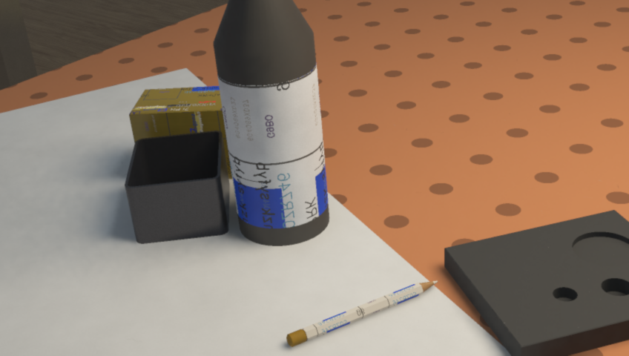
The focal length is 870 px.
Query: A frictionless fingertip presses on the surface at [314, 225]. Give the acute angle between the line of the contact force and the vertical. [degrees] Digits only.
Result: 90
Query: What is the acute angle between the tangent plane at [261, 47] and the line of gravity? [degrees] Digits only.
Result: 27
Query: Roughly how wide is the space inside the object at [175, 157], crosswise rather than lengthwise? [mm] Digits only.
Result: 65
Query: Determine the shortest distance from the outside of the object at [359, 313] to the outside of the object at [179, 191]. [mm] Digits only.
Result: 139
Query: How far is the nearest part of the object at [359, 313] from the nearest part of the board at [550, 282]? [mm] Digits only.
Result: 13
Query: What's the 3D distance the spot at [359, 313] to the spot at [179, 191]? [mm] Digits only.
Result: 169
